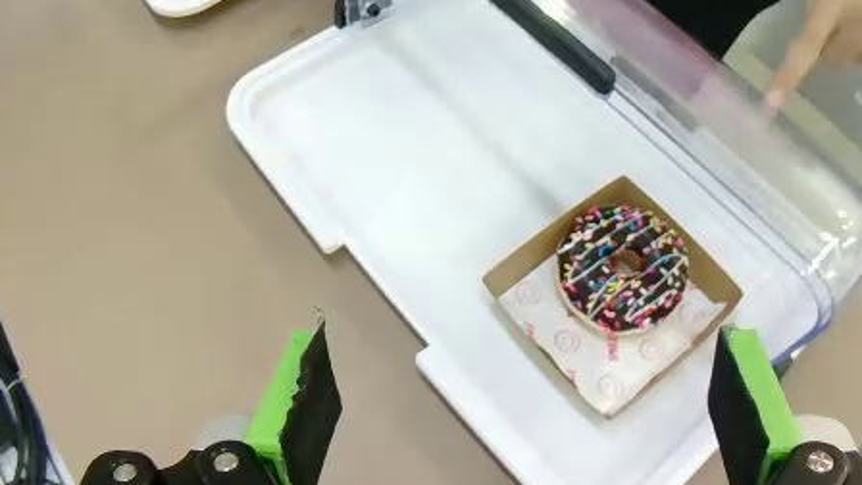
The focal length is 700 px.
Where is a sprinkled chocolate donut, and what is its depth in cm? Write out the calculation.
Position in the image: (620, 256)
Endpoints: (570, 233), (677, 305)
Apparent size = sqrt((677 - 570)^2 + (305 - 233)^2) = 129 px
Actual size ≈ 9.2 cm
Distance from the camera = focal length * actual size / apparent size = 700 * 9.2 / 129 = 49.9 cm
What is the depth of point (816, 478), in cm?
8.6
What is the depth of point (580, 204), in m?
0.509
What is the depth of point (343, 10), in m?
0.580
